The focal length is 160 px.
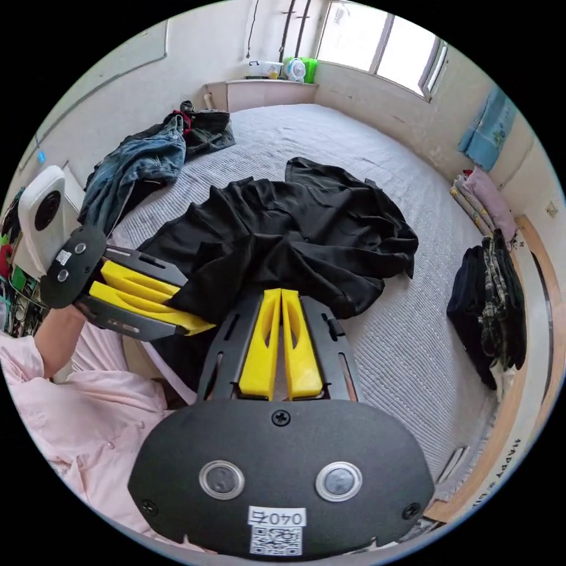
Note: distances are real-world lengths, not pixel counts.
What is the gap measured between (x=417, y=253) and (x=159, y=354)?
0.80 m

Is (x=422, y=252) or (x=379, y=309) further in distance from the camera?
(x=422, y=252)

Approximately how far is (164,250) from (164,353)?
0.776ft

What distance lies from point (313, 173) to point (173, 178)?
1.605ft

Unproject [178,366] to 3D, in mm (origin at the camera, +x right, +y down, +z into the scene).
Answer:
(-206, 153, 266)

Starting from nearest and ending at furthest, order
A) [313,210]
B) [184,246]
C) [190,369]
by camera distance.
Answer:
[190,369], [184,246], [313,210]

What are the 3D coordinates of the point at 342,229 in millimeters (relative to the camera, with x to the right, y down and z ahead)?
(163, -164, 413)

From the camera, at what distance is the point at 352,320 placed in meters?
0.33

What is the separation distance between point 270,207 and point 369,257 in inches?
11.08

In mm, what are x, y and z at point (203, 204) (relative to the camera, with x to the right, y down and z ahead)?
(-219, -233, 389)

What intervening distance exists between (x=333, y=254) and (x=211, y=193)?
1.221 ft

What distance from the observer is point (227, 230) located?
365mm

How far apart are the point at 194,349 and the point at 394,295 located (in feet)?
1.57

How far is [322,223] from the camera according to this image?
0.40 m

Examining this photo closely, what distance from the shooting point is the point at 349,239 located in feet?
1.32

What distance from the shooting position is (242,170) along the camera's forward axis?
48.7cm

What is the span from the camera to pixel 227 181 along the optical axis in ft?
1.49

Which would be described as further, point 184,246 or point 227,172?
point 227,172

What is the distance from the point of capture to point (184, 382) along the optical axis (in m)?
0.26

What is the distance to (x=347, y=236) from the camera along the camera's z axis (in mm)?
407

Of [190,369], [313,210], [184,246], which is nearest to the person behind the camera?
[190,369]

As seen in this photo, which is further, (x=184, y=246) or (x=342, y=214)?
(x=342, y=214)

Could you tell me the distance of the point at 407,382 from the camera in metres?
0.29
